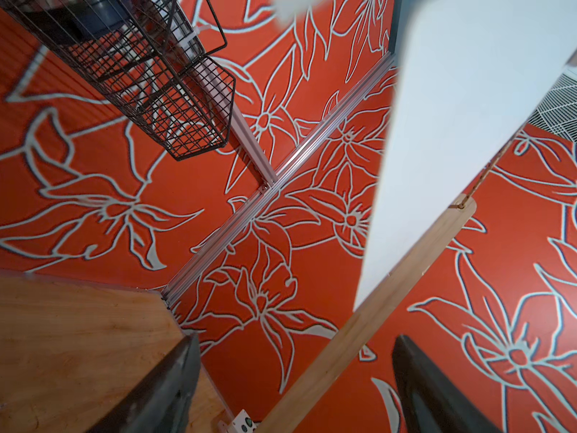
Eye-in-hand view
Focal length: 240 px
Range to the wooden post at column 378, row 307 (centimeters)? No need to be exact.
26cm
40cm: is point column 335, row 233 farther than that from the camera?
Yes
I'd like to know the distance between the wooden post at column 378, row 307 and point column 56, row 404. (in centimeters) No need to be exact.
36cm
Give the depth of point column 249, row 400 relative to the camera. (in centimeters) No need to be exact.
55cm
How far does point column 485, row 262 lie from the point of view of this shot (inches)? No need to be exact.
20in
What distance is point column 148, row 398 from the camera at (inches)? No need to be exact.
3in
